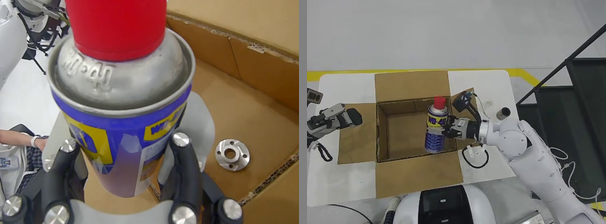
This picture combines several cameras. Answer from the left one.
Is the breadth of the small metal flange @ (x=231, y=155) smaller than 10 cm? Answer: Yes
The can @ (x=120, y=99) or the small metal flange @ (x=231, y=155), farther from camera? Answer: The small metal flange
